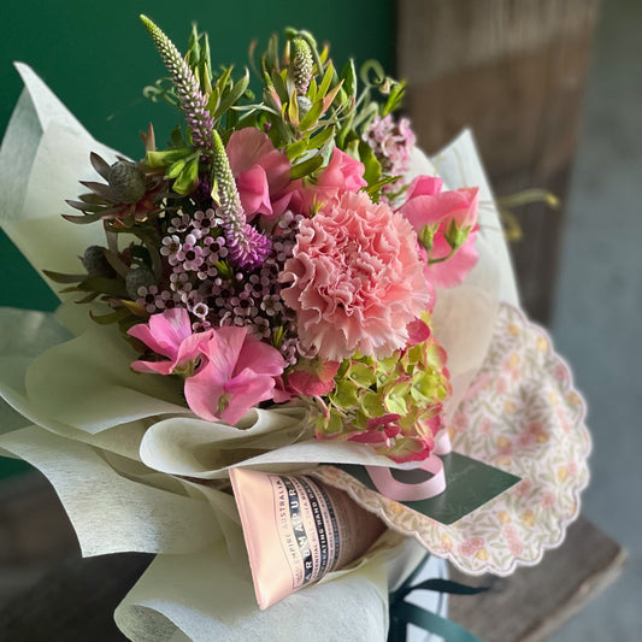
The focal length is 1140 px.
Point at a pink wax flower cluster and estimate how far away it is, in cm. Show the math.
Location: (392, 147)
Edge pixels: (386, 116), (398, 190)
Apparent size = sqrt((398 - 386)^2 + (190 - 116)^2) = 75 px
True size: about 3.7 cm
Depth = focal length * true size / apparent size = 1140 * 3.7 / 75 = 56.2 cm
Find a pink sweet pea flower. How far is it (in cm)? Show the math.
Location: (442, 217)
Edge pixels: (430, 177), (458, 284)
Apparent size = sqrt((458 - 430)^2 + (284 - 177)^2) = 111 px
True size: about 5.3 cm
Depth = focal length * true size / apparent size = 1140 * 5.3 / 111 = 54.4 cm
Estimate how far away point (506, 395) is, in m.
0.630
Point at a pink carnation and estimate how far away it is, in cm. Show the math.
Location: (355, 280)
Edge pixels: (349, 355), (360, 193)
Apparent size = sqrt((360 - 349)^2 + (355 - 193)^2) = 162 px
True size: about 7.0 cm
Depth = focal length * true size / apparent size = 1140 * 7.0 / 162 = 49.3 cm
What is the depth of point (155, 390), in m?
0.550
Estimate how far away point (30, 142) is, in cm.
58.1
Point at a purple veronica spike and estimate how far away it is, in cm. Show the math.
Location: (234, 215)
Edge pixels: (212, 133), (253, 269)
Apparent size = sqrt((253 - 212)^2 + (269 - 133)^2) = 142 px
True size: about 6.0 cm
Depth = focal length * true size / apparent size = 1140 * 6.0 / 142 = 48.2 cm
